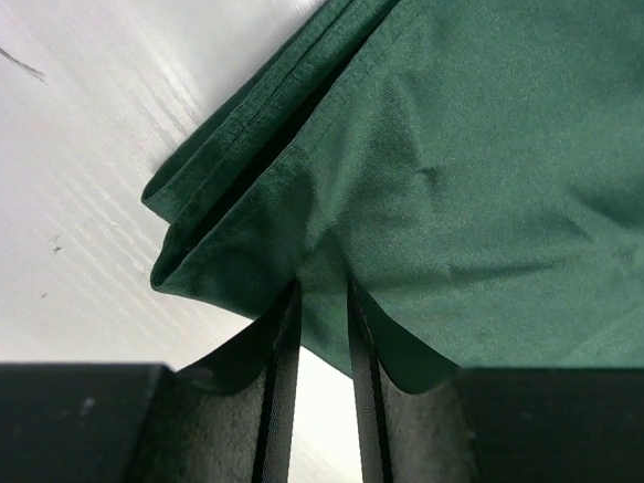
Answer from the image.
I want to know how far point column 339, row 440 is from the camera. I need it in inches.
8.2
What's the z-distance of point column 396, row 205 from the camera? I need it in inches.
5.4
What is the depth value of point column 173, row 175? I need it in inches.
4.8
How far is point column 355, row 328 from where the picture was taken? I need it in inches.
5.0
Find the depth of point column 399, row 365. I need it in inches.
3.1
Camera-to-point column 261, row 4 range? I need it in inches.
4.1
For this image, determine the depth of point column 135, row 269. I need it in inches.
5.6
